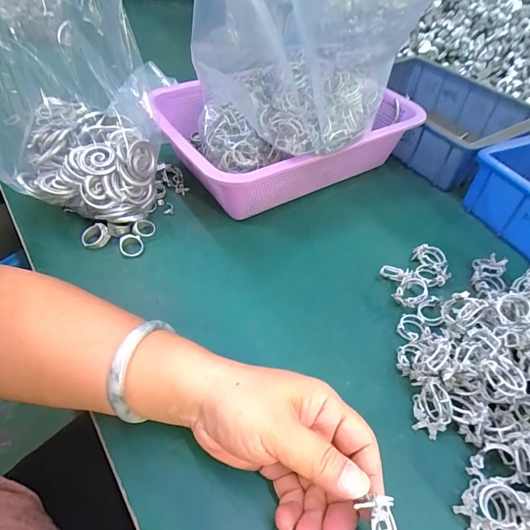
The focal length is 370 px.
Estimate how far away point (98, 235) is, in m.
0.38
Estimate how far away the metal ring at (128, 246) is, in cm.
38.2
